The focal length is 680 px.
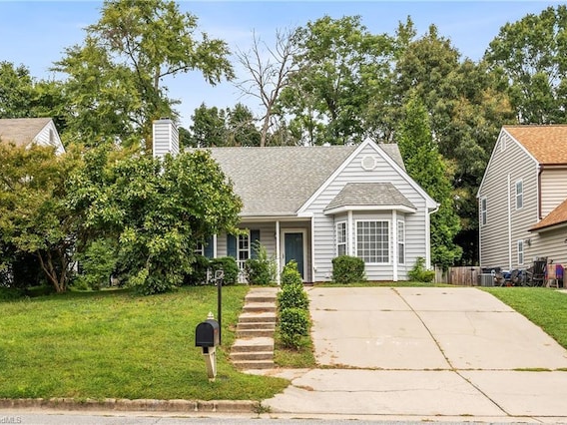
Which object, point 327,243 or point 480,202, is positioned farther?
point 480,202

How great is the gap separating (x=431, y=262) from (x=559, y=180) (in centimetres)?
591

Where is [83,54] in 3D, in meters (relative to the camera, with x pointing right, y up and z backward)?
(-10.65, 8.42, -36.48)

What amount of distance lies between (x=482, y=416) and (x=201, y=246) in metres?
16.4

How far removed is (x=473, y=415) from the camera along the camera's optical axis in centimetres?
913

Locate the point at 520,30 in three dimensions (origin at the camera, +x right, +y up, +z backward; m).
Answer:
(16.20, 12.45, -46.21)

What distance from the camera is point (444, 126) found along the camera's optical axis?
118ft

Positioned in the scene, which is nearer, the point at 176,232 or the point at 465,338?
the point at 465,338

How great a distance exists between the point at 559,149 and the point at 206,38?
2146cm

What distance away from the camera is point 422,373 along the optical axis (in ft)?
38.2

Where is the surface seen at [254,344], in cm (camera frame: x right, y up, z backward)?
(-54, -241, -1244)

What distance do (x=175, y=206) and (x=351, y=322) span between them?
17.6 feet

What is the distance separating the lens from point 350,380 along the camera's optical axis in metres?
11.0

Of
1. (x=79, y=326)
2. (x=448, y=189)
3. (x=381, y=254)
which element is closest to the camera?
(x=79, y=326)

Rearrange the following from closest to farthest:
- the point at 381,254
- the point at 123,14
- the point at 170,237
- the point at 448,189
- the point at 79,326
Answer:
the point at 79,326
the point at 170,237
the point at 381,254
the point at 448,189
the point at 123,14

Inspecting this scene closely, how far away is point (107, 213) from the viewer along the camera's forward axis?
16.5 m

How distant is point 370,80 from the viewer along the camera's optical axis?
135ft

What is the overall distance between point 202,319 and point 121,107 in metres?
24.9

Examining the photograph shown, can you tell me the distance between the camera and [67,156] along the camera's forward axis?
1847 centimetres

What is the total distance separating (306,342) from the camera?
13009 millimetres

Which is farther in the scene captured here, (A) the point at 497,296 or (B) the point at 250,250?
(B) the point at 250,250

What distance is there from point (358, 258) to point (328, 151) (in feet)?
23.5

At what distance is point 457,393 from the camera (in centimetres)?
1028
